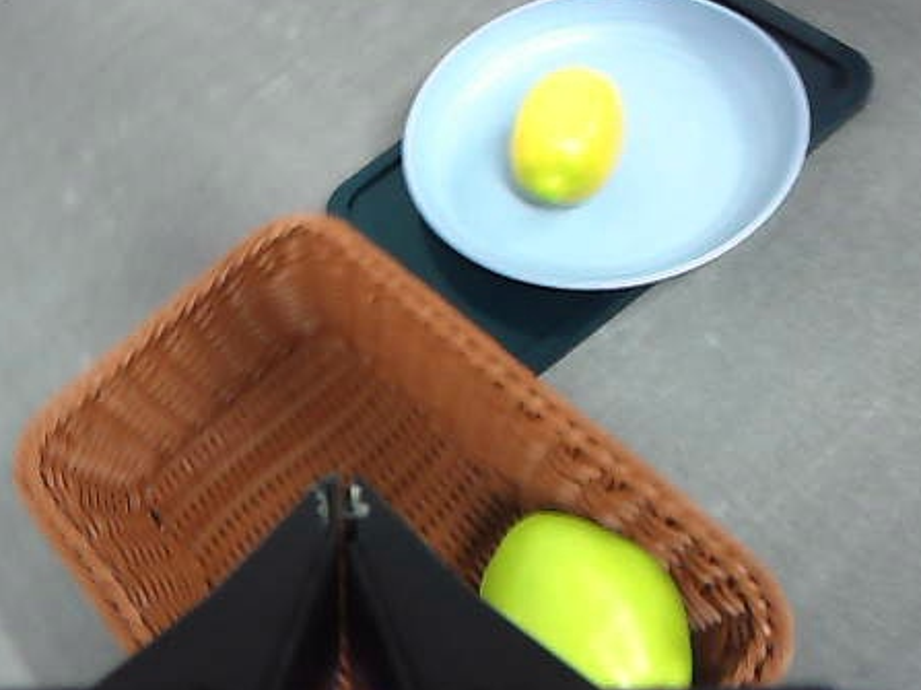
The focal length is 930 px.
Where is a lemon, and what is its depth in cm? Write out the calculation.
Pixel: (565, 143)
Endpoints: (550, 203), (584, 67)
Span in the image = sqrt((584 - 550)^2 + (203 - 67)^2) = 140 px
True span: about 7.0 cm
Distance = focal length * true span / span in the image = 930 * 7.0 / 140 = 46.5 cm
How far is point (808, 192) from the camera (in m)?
0.473
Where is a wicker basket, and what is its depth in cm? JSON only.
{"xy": [310, 361], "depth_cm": 48.2}
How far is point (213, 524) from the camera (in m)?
0.447
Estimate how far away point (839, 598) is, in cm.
37.9
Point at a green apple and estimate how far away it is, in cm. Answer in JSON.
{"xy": [569, 581], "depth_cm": 32.7}
